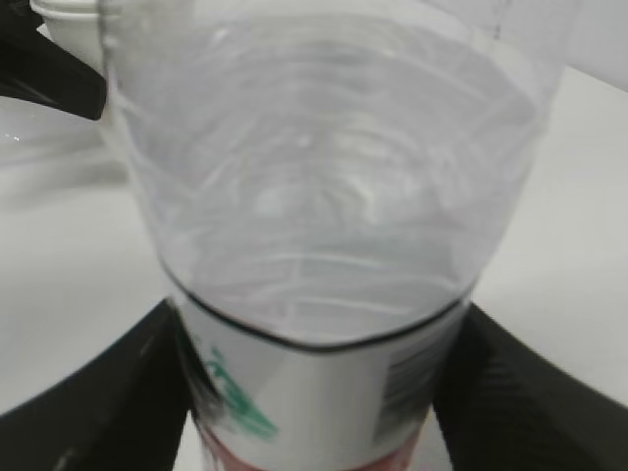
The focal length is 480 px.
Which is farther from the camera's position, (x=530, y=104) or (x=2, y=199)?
(x=530, y=104)

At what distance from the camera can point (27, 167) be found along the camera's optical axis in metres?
0.304

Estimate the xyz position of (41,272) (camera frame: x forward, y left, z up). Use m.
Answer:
(0.236, 0.134, -0.027)

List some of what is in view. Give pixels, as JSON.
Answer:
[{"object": "bottle", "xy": [324, 196]}]

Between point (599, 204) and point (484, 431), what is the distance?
0.259 meters

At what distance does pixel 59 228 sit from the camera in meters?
0.261

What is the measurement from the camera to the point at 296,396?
0.073 metres

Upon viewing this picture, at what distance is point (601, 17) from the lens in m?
0.430

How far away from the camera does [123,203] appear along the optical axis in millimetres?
279

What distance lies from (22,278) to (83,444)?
0.204m

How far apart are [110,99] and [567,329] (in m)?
0.247

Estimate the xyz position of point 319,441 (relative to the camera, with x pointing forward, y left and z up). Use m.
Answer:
(0.079, -0.001, -0.036)

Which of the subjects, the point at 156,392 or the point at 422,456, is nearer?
the point at 156,392

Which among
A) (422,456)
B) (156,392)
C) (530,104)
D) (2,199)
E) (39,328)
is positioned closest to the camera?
(156,392)

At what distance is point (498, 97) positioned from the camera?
1.335ft

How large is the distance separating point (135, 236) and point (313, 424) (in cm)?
20.7

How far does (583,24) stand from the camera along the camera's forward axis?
445 millimetres

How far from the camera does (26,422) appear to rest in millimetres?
67
